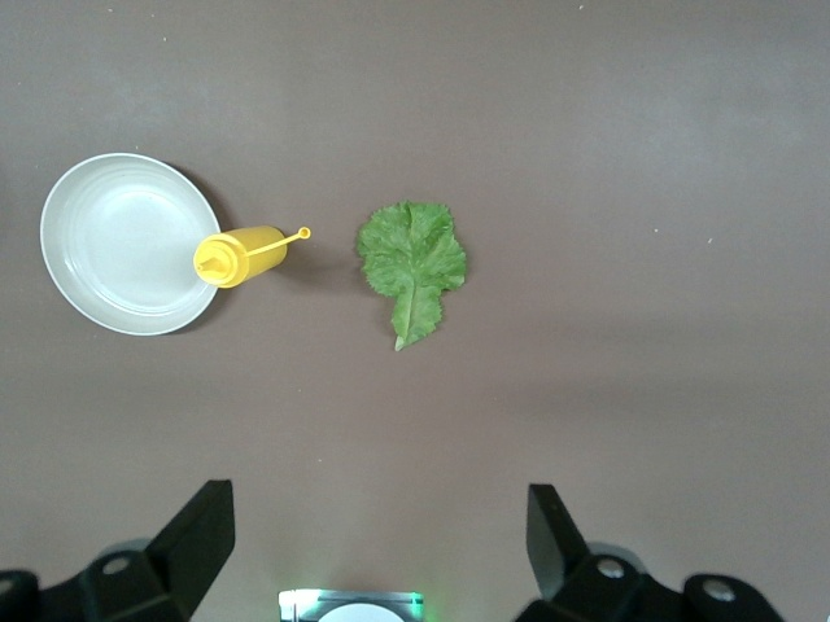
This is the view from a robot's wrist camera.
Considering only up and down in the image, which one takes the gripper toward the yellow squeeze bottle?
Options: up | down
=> up
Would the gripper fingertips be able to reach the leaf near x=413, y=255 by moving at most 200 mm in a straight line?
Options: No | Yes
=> No
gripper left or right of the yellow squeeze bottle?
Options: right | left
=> right
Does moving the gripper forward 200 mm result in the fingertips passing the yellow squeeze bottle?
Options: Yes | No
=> No
